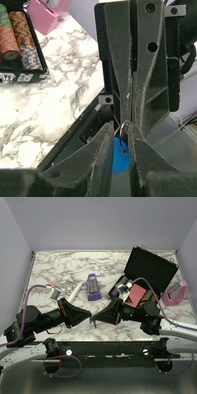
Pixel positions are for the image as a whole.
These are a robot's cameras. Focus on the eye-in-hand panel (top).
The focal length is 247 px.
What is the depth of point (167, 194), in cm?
3.2
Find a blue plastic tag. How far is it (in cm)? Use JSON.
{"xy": [120, 155], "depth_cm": 14.8}
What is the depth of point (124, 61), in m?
0.190
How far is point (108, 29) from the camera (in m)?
0.199
